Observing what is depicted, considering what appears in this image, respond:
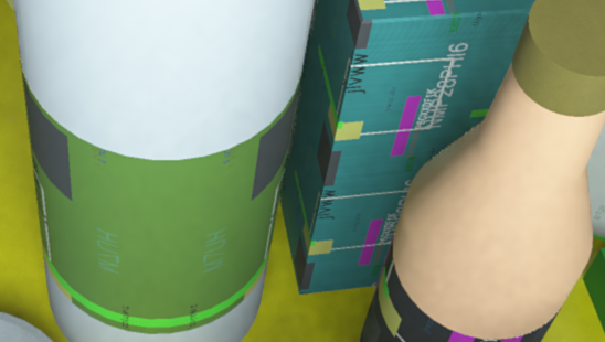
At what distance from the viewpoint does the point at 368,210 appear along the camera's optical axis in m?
0.48

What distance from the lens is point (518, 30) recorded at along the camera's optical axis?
1.330 ft

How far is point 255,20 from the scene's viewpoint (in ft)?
1.11

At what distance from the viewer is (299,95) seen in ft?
1.61

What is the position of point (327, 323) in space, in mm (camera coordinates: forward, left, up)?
(528, -10, -63)

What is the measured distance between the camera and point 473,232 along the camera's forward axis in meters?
0.37

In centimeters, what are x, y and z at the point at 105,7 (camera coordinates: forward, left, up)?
(32.4, 5.0, 4.1)

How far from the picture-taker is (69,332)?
50.3 cm

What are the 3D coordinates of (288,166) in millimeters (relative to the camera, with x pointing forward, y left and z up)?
(529, 6, 2)

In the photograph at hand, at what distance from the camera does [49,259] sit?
47.2 cm

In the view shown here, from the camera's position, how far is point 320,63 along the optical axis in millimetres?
449

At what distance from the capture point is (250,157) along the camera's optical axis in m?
0.40
